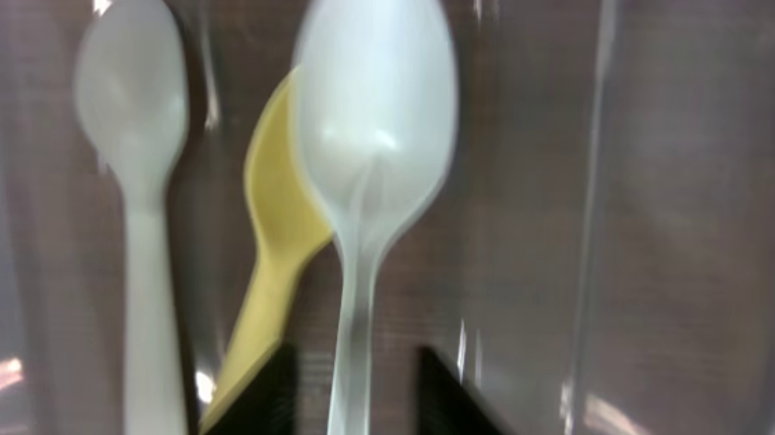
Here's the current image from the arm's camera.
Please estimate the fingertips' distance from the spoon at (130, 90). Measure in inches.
The spoon at (130, 90) is 3.9 inches away.
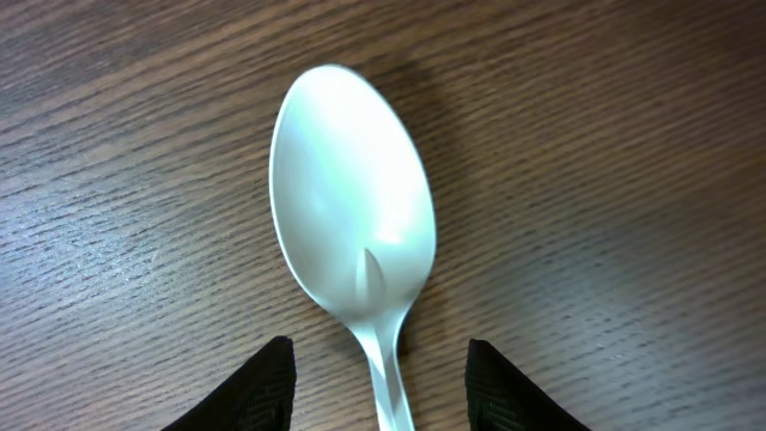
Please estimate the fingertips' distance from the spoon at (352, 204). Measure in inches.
The spoon at (352, 204) is 1.5 inches away.
